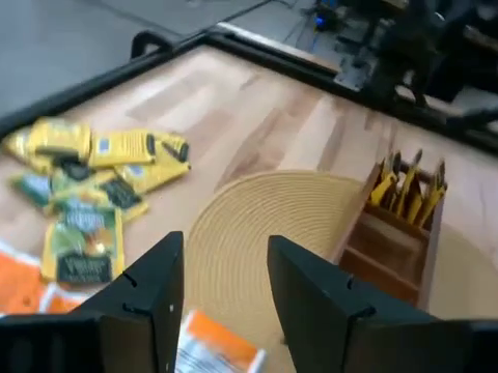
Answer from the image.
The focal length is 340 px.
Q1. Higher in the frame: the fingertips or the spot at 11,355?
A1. the fingertips

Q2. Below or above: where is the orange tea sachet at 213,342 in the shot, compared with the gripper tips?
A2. below

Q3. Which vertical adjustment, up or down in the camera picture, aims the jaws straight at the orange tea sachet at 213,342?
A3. down

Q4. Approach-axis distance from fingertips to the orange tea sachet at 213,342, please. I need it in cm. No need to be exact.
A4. 10

